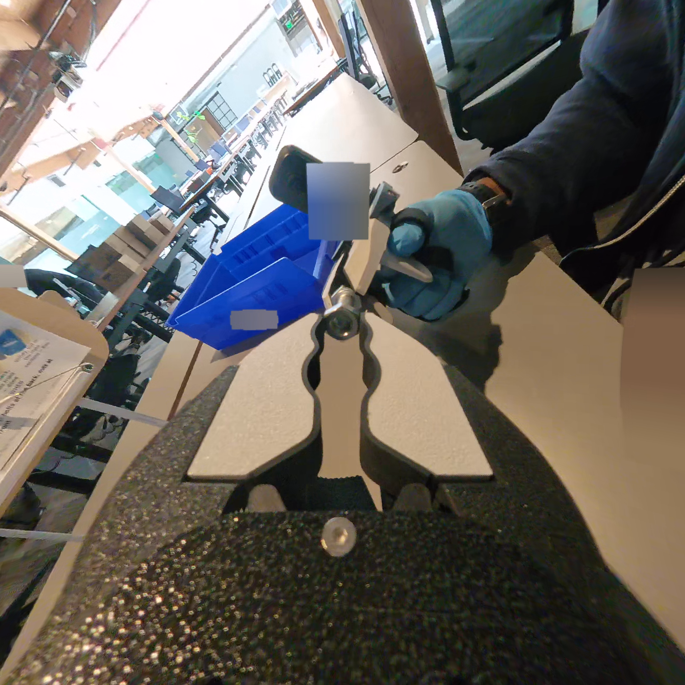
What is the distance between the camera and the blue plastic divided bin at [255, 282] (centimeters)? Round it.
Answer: 39 cm
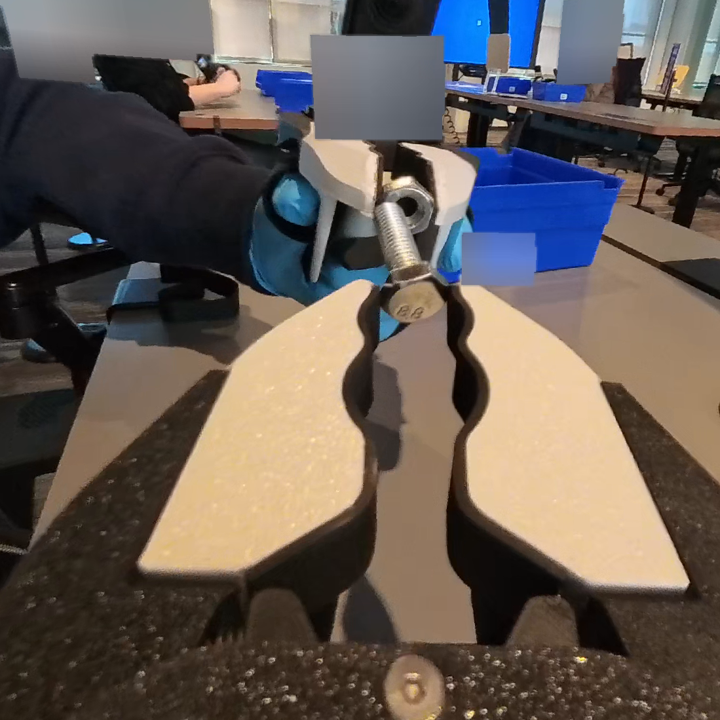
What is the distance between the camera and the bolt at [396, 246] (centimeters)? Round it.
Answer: 15 cm
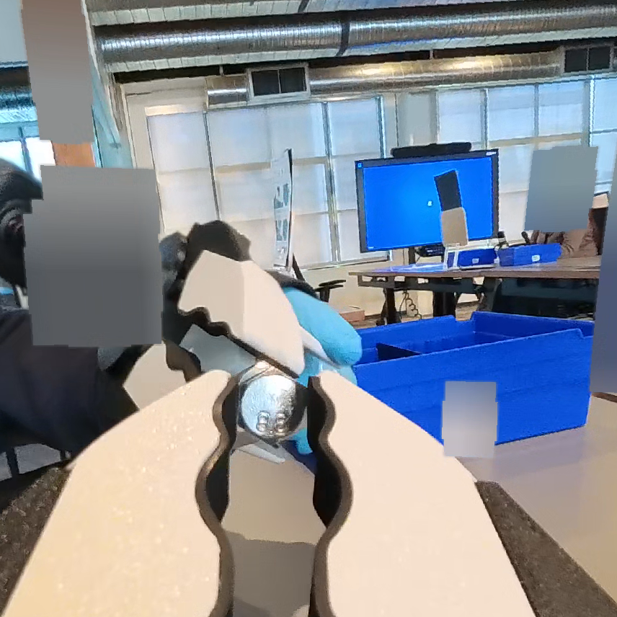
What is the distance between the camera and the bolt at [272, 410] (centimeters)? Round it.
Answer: 13 cm
